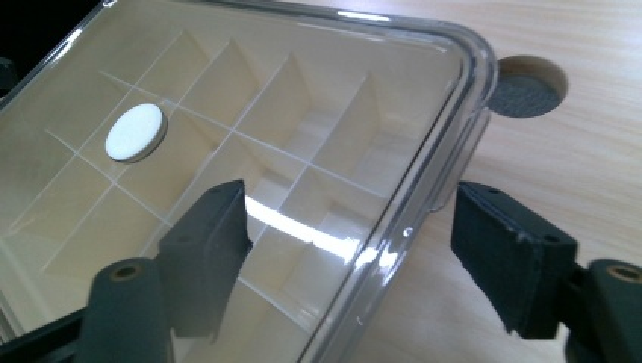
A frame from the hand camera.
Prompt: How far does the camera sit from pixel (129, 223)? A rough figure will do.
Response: Roughly 22 centimeters

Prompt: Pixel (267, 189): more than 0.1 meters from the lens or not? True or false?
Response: True

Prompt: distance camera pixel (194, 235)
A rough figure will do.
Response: Roughly 7 centimeters

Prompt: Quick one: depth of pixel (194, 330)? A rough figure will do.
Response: Roughly 7 centimeters

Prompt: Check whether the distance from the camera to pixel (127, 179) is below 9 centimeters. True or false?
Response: False

